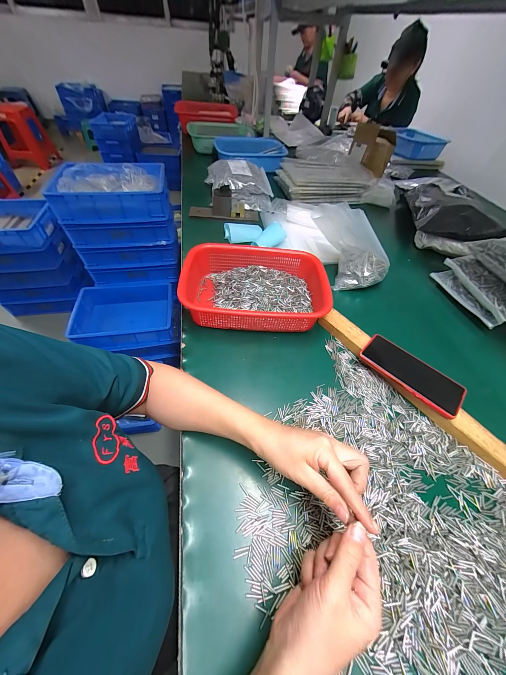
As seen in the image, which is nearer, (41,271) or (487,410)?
(487,410)

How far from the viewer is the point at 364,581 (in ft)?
0.687

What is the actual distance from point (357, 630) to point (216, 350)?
1.204 feet

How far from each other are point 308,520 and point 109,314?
1.260m

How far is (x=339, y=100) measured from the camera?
1.374 meters

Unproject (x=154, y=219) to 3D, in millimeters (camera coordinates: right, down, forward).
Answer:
(-396, -475, 977)

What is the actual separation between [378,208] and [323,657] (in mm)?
1069

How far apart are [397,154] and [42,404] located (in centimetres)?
149.4

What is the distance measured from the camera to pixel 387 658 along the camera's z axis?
0.238m

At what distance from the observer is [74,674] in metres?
0.147

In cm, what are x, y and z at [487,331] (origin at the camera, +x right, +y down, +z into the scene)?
(50.6, -1.2, 52.2)

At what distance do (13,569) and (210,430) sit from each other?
196mm

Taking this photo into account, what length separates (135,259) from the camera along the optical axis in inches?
42.70

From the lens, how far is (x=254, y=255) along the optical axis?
0.551 meters

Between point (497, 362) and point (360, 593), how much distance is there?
1.640 feet

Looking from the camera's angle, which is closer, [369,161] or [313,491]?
[313,491]

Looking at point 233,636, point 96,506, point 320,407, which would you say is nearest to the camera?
point 96,506

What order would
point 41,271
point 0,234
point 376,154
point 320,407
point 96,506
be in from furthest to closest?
point 41,271
point 0,234
point 376,154
point 320,407
point 96,506

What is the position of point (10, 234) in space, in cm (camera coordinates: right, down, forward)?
(-104.9, -44.5, 104.5)

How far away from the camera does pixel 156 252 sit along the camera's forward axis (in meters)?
1.069

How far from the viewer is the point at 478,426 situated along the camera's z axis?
0.373 m

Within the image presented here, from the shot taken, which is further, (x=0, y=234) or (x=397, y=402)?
(x=0, y=234)

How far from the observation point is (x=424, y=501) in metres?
0.325
